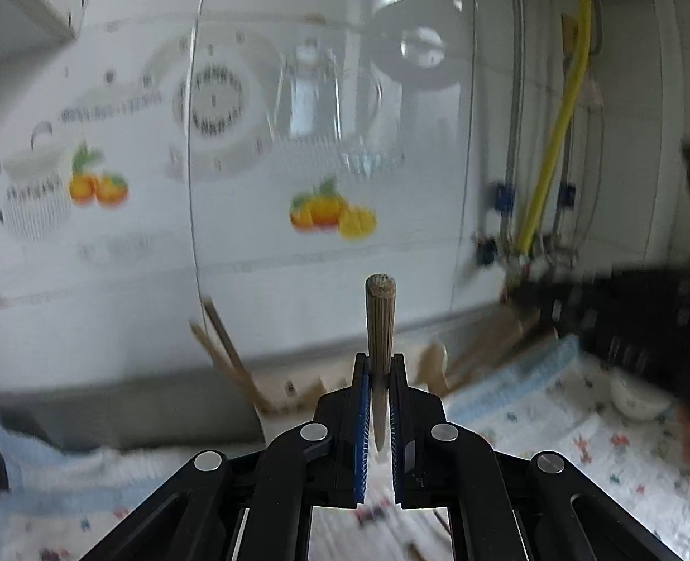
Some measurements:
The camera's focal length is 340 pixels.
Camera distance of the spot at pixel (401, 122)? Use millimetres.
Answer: about 354mm
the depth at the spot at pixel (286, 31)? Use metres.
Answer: about 0.269m
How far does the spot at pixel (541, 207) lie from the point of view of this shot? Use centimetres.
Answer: about 45.0cm
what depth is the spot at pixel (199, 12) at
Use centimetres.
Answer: about 22.7cm
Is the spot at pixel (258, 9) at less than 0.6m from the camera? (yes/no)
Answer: yes
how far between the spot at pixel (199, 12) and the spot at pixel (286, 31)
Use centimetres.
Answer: about 9.1cm
